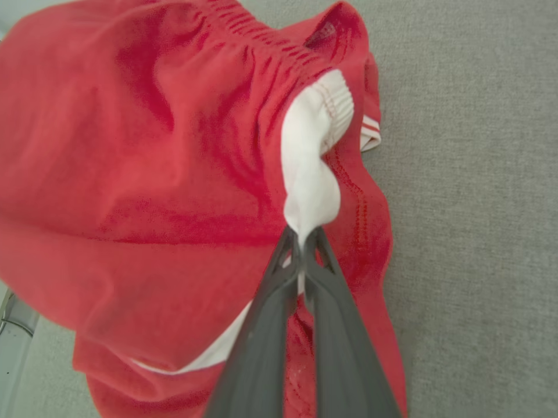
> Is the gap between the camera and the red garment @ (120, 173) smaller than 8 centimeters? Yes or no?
no
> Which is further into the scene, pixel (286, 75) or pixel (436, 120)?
Between pixel (286, 75) and pixel (436, 120), the object deeper in the scene is pixel (436, 120).
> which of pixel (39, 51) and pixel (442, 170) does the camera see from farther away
Comparing pixel (442, 170) and pixel (39, 51), the more distant object is pixel (442, 170).
